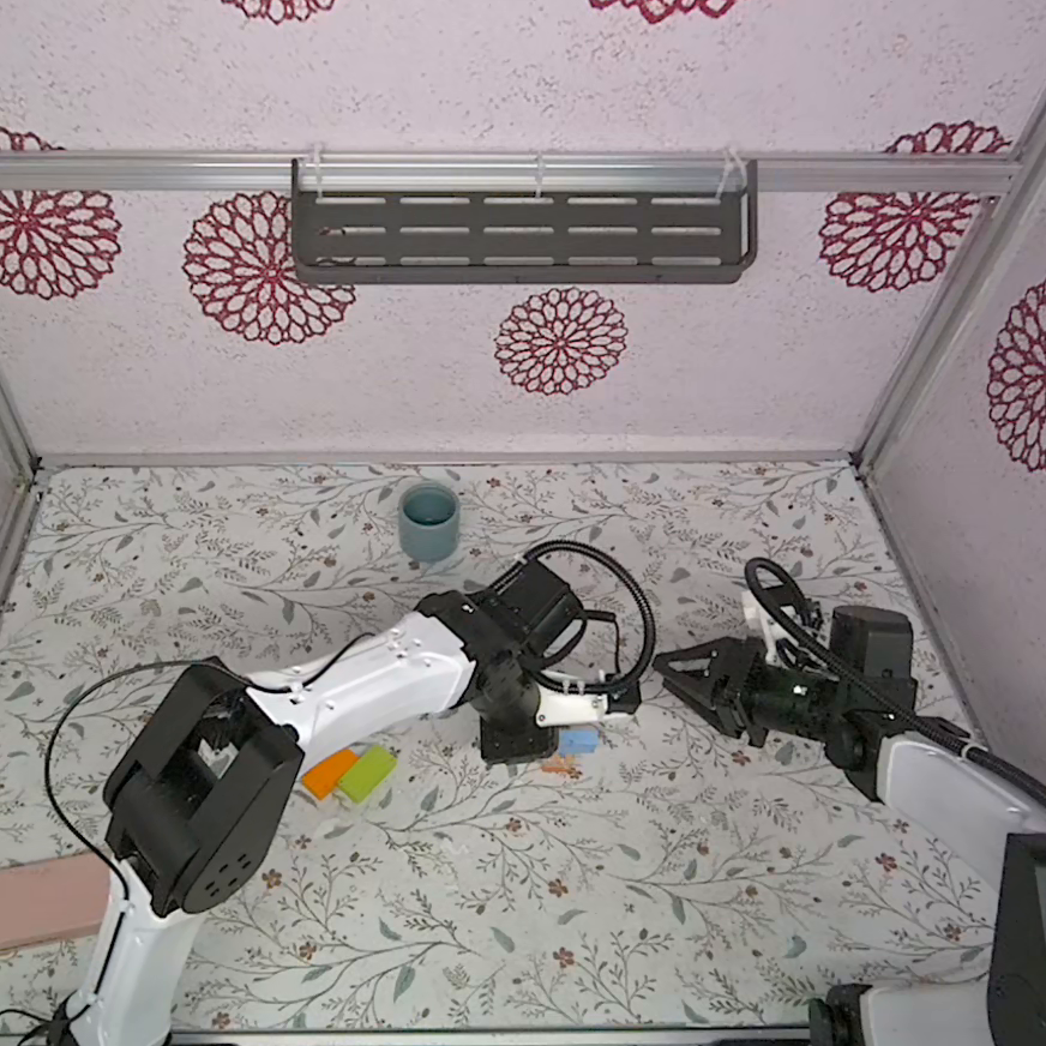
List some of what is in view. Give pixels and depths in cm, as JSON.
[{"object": "green rectangular block", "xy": [372, 767], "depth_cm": 95.3}, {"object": "teal cup", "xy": [430, 523], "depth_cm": 109.2}]
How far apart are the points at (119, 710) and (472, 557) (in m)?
0.458
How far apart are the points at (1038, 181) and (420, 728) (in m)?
0.876
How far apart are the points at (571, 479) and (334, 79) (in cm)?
58.8
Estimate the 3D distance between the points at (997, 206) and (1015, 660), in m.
0.500
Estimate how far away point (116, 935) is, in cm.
57.4
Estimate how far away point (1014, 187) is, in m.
0.953
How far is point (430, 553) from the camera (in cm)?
112.0
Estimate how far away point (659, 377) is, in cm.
119.8
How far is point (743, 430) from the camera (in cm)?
126.0
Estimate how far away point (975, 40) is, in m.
0.870
